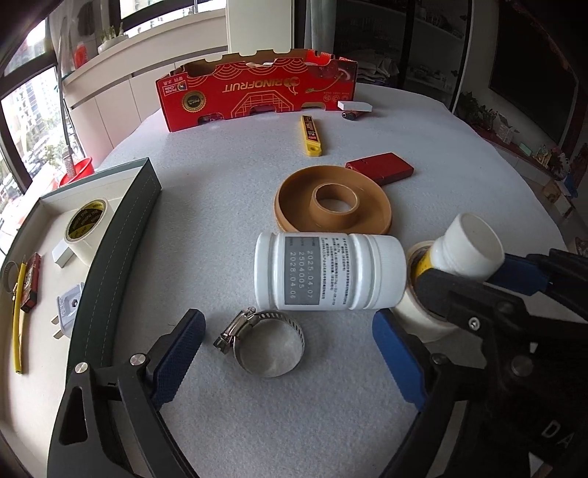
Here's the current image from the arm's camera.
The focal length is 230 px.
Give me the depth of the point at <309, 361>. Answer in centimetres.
10.3 cm
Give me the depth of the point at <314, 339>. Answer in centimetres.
11.0 cm
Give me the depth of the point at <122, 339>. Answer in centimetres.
10.3 cm
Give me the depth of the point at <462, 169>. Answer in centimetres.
21.9 cm
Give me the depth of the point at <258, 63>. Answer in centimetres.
36.9 cm
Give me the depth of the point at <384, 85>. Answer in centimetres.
79.2 cm
